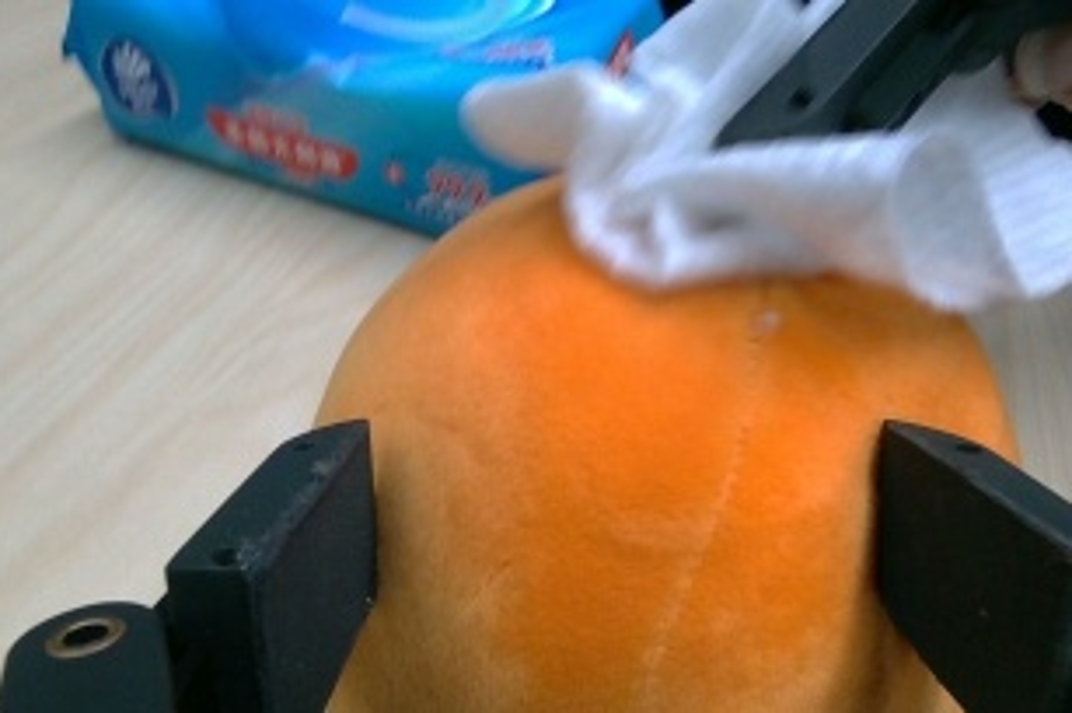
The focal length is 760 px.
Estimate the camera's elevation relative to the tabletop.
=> About 16.1cm
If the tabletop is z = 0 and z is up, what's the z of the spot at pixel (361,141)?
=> About 3.4cm
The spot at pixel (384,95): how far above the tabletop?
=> About 5.2cm
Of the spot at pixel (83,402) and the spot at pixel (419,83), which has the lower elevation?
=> The spot at pixel (83,402)
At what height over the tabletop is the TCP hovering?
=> About 7.3cm
